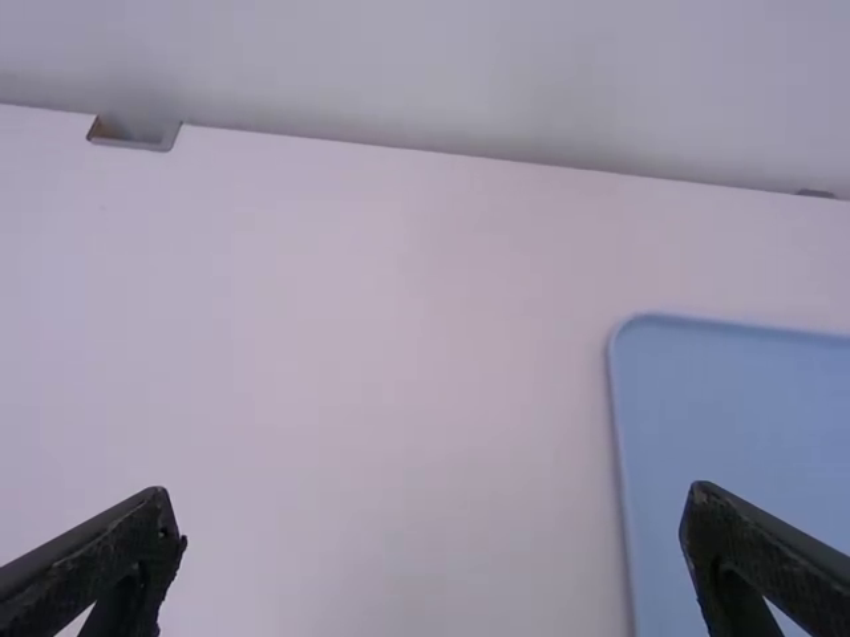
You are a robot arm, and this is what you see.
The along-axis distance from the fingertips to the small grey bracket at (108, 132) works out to fourteen inches.
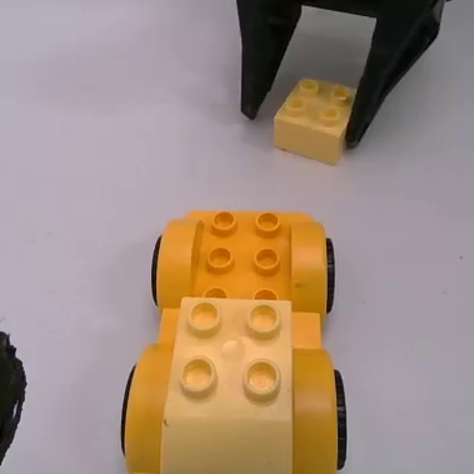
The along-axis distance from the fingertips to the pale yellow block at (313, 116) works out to six inches.
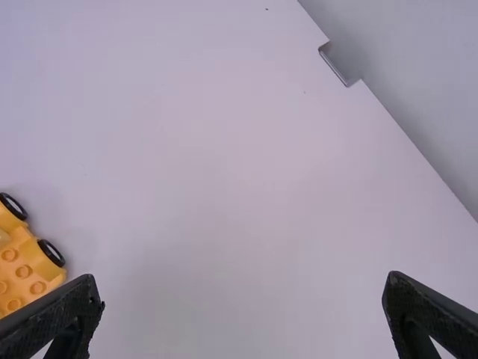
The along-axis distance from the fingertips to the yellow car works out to four inches.
